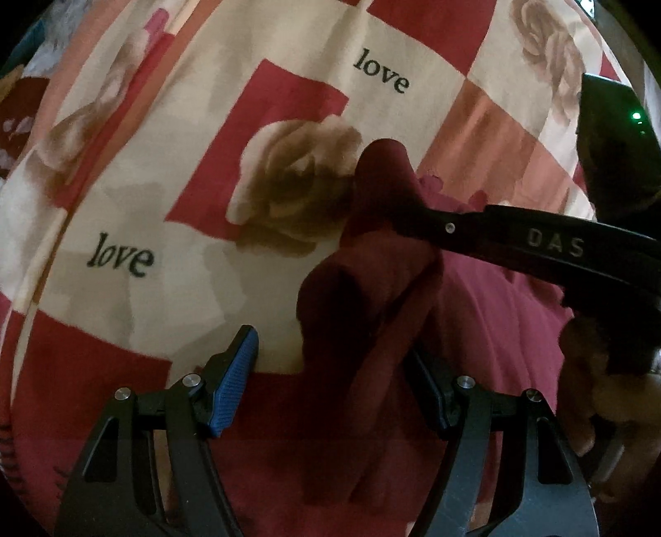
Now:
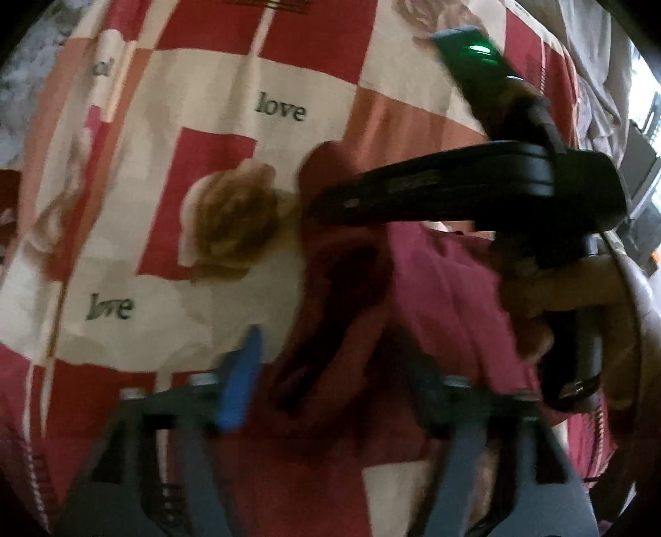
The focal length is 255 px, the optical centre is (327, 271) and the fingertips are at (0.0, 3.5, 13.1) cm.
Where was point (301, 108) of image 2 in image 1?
[405, 80]
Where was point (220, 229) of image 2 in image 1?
[286, 187]
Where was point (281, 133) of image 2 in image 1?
[378, 99]
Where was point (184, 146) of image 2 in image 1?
[262, 81]
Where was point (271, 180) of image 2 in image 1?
[354, 148]
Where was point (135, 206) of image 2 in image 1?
[184, 134]
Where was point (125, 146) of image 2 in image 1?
[189, 63]
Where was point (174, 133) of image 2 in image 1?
[253, 63]
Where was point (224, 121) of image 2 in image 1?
[316, 66]
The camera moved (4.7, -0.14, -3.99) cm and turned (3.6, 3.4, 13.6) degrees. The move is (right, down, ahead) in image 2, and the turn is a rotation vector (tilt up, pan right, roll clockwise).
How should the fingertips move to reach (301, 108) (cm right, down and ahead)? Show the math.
In image 1: (405, 80)
Lens distortion: too large to triangulate
Depth by eye ≈ 23.4 cm
Right of the camera ≈ -2.8 cm
Down from the camera ≈ -17.5 cm
From the fingertips = (right, down, depth) - fingertips = (-2.8, -17.5, 23.4) - (0.0, 3.5, 13.1) = (-2.8, -21.0, 10.3) cm
Between the fingers? no
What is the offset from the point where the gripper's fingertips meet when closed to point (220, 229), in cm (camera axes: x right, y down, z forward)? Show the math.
In image 1: (286, 187)
Lens distortion: too large to triangulate
Depth by eye ≈ 22.8 cm
Right of the camera ≈ -10.3 cm
Down from the camera ≈ -4.0 cm
From the fingertips = (right, down, depth) - fingertips = (-10.3, -4.0, 22.8) - (0.0, 3.5, 13.1) = (-10.3, -7.5, 9.7) cm
Between the fingers? no
